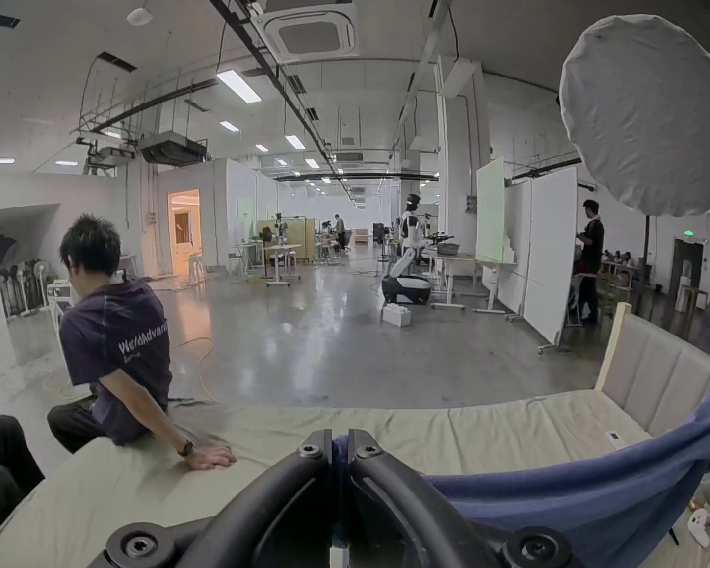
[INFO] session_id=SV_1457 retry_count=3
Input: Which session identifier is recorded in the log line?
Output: SV_1457
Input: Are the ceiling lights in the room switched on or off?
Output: The ceiling lights are switched on.
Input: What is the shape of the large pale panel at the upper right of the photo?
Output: The panel is roundish.
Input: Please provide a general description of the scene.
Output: The photo shows a spacious indoor workspace with a polished grey floor, exposed ceiling fixtures and several work tables. In the foreground, a person in a dark shirt sits on the edge of a bed with a pale cover, while black gripper jaws appear at the bottom. Other people and assorted equipment can be seen further back.
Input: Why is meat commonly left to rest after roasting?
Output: Resting allows the meat to retain more of its juices when it is carved.
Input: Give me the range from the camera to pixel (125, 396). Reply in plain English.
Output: It's about 0.50 m away.
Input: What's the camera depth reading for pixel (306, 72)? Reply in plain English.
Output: It's roughly 5.20 m from the lens.
